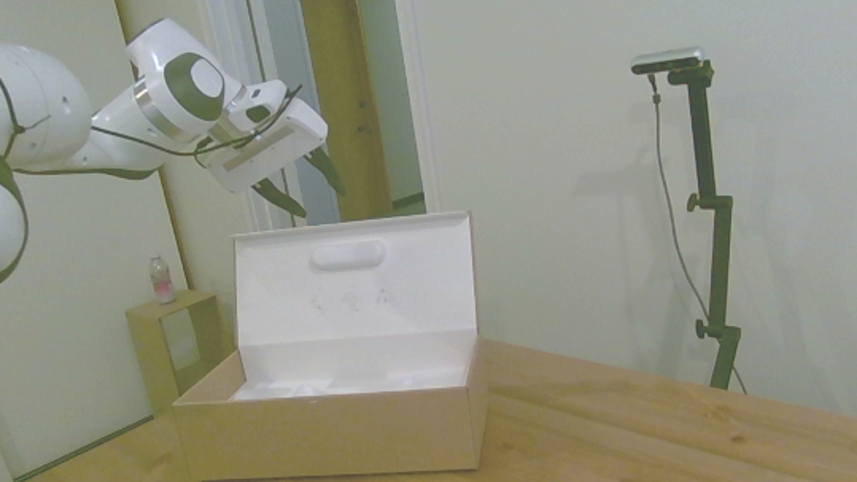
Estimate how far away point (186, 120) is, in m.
0.763
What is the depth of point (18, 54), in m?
0.535
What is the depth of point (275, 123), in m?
0.887
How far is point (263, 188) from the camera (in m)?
0.986
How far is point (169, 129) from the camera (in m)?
0.767
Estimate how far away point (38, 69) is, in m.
0.545
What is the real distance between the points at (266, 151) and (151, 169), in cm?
16.3
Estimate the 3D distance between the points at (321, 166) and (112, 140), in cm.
28.3
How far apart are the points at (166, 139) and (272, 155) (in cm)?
17.6
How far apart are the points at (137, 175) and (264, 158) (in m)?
0.180
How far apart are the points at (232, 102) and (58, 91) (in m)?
0.317
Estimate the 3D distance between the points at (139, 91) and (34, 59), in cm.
20.9
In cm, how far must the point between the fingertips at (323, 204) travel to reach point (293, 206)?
4.8
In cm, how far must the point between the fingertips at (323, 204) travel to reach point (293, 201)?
5.0
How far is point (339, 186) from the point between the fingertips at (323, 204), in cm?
5.2
